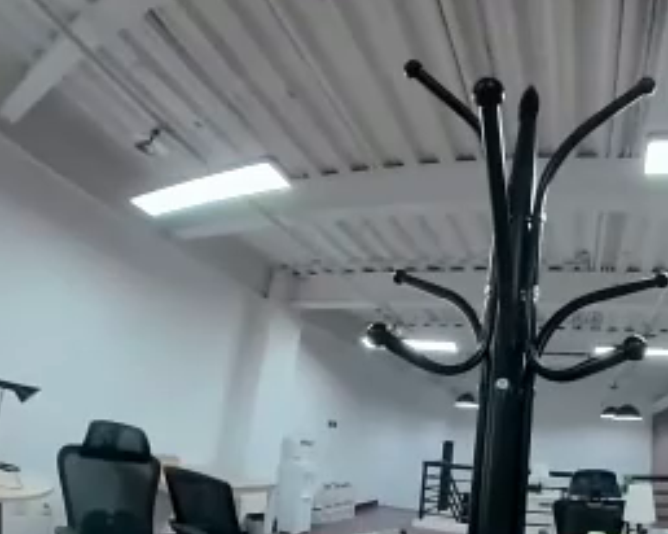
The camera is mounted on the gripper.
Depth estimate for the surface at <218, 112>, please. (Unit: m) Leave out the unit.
2.58
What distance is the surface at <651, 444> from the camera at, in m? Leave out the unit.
3.14
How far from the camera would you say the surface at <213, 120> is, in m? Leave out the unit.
2.67
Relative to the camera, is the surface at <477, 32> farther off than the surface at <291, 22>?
no
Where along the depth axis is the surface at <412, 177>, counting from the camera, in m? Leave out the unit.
2.51
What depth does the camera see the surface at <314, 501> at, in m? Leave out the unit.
4.63
